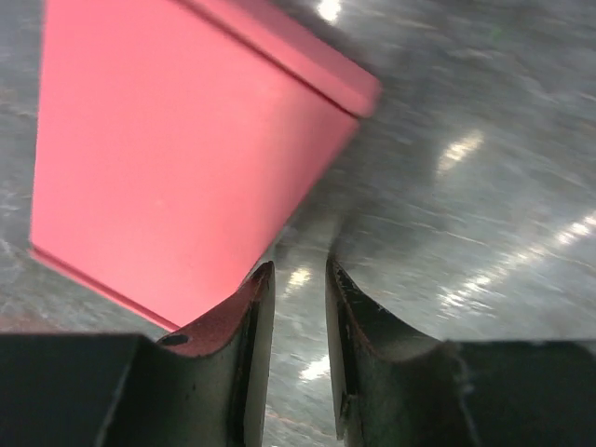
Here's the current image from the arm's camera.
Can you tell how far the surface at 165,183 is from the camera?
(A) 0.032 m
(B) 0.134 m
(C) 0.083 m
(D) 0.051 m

B

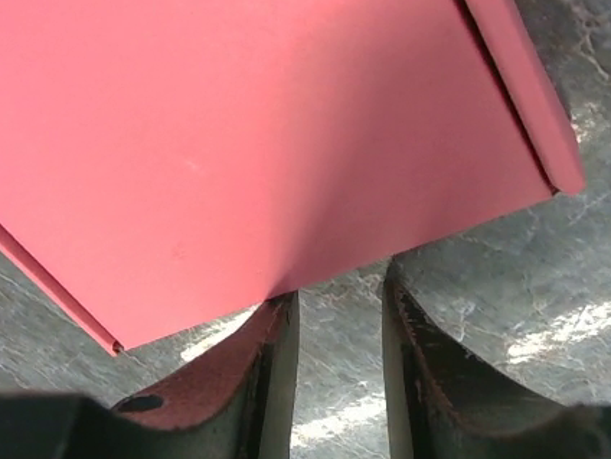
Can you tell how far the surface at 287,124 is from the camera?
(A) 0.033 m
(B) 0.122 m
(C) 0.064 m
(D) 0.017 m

B

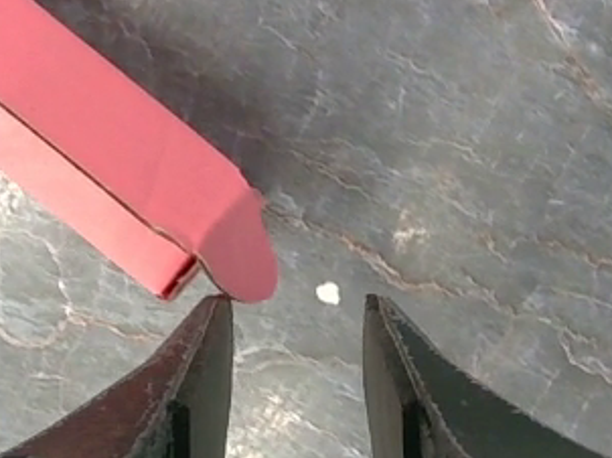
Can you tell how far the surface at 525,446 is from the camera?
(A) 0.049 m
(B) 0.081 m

B

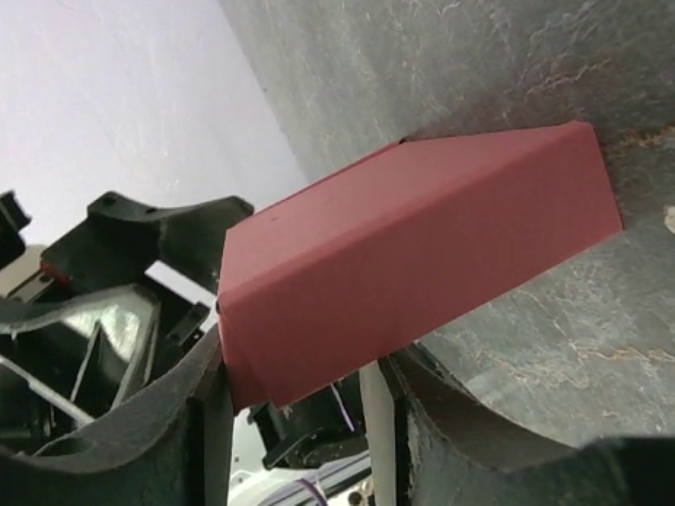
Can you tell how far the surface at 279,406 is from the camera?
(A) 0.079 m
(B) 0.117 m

B

